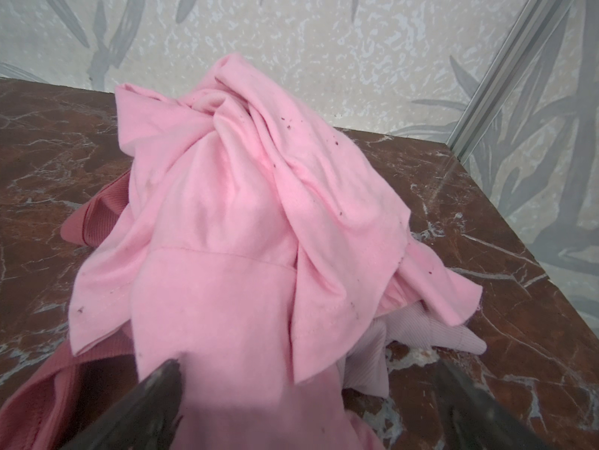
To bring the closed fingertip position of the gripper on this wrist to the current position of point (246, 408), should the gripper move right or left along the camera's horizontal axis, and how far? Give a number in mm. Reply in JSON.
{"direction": "left", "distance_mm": 21}

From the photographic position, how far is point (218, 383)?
9.7 centimetres

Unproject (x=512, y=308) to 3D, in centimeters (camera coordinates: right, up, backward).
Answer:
(19.5, -7.1, -22.7)

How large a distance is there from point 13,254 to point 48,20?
0.337 metres

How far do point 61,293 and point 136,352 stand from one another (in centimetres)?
12.4

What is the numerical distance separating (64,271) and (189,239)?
142mm

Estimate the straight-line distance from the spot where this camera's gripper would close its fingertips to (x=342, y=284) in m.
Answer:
0.043

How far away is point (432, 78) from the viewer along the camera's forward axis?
15.86 inches

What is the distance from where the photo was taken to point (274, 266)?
124mm

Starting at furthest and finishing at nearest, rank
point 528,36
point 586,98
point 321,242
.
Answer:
point 528,36 → point 586,98 → point 321,242

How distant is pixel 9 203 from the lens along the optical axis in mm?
219

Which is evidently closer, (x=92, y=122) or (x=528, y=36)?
(x=92, y=122)

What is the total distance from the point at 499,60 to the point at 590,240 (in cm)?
26.9

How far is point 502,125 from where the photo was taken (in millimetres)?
396

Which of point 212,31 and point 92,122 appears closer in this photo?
point 92,122

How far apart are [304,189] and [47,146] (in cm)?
30.7

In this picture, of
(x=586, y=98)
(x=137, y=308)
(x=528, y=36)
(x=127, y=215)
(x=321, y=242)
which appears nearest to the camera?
(x=137, y=308)

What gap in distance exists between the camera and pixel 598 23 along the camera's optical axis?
0.931ft

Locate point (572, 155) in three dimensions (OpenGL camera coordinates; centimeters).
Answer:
(33.0, 7.9, -30.0)

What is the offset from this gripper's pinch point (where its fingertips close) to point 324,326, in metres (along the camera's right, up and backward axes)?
(0.011, 0.007, -0.023)

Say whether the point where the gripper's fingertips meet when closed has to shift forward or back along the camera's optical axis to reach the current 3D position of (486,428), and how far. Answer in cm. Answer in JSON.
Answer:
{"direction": "back", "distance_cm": 2.8}

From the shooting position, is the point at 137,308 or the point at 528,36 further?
the point at 528,36

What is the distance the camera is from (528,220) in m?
0.345

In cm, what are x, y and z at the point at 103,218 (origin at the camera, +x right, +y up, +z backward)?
(-14.7, 0.5, -19.3)

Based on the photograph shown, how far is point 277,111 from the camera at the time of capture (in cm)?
16.5

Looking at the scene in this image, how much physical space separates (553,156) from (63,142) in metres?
0.587

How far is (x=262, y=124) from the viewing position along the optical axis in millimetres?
158
